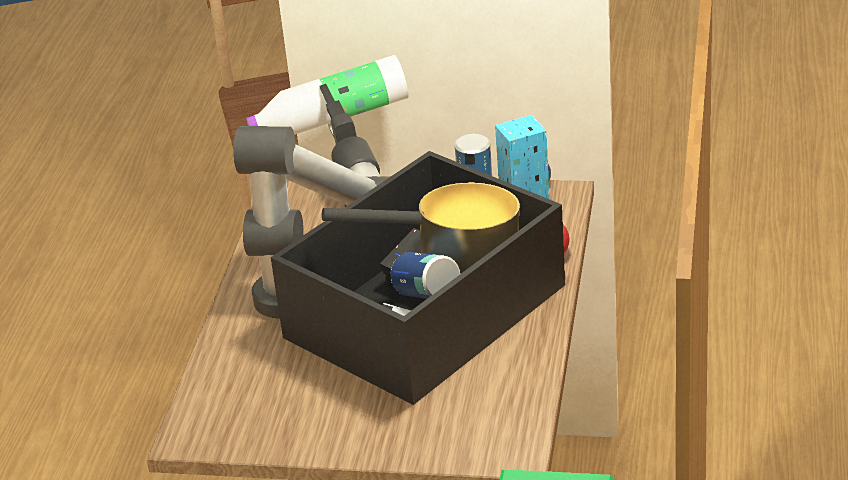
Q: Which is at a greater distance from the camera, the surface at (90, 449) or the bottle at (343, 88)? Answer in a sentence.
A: Of the surface at (90, 449) and the bottle at (343, 88), the one farther from the camera is the surface at (90, 449).
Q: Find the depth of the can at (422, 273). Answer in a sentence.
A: The distance between the lens and the can at (422, 273) is 3.00 m.
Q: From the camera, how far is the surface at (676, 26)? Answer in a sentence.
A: The depth of the surface at (676, 26) is 5.76 m.
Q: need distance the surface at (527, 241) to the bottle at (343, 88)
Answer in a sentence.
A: The real-world distance between the surface at (527, 241) and the bottle at (343, 88) is approximately 0.63 m.
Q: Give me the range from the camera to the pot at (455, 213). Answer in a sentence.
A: The range from the camera to the pot at (455, 213) is 3.21 m.
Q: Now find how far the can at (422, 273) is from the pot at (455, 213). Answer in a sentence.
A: The Euclidean distance from the pot at (455, 213) to the can at (422, 273) measures 0.24 m.
